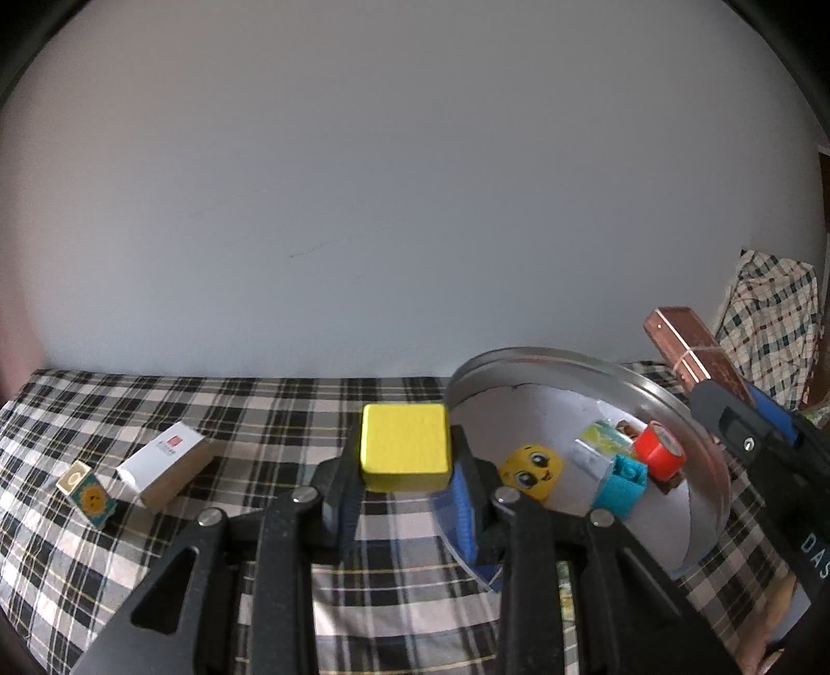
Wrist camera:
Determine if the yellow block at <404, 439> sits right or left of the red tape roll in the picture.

left

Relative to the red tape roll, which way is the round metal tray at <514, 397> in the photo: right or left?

left

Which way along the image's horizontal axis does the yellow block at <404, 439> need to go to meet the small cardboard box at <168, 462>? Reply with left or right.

left

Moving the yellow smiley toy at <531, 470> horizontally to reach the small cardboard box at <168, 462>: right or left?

left

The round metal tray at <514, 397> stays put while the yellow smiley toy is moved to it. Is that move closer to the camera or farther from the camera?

farther

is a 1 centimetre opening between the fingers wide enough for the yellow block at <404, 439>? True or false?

False.

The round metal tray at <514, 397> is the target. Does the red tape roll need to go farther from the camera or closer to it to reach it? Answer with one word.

farther

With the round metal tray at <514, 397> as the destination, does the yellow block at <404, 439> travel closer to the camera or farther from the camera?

farther

